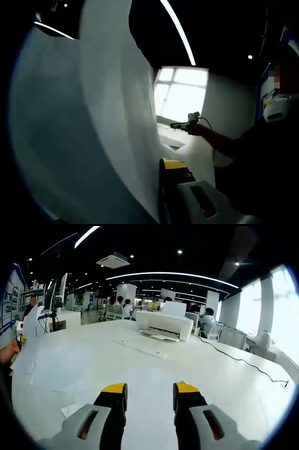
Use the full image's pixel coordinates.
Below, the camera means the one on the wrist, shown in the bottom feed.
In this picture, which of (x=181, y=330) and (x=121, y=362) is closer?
(x=121, y=362)

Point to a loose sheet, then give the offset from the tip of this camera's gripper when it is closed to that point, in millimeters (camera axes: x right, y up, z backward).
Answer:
[142, 346], offset (-46, 20, -346)

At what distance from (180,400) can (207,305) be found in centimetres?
587.2

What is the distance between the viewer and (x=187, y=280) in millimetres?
4133

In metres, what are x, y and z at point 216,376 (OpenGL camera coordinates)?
(0.246, -0.138, -0.283)

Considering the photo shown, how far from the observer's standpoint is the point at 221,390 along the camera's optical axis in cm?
21.3

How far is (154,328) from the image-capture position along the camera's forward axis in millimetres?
754

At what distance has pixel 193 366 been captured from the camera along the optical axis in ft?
1.145

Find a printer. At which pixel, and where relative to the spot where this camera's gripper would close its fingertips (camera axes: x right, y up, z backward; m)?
(163, 324), offset (0.087, 0.156, -0.562)

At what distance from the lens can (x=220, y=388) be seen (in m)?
0.219

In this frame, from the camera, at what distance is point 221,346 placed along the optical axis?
0.644 meters

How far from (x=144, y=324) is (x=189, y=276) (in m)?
4.592

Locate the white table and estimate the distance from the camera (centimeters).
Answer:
(224, 384), 23.4 centimeters

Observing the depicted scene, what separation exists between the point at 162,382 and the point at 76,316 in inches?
86.67

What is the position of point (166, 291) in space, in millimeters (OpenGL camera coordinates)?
(560, 1552, -2927)

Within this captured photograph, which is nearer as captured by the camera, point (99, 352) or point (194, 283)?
point (99, 352)

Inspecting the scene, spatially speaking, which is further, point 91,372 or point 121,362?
point 121,362

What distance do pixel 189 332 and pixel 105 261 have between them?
3.608 m

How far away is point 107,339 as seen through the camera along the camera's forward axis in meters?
0.485

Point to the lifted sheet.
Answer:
(32, 326)

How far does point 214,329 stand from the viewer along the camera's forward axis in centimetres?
206.0
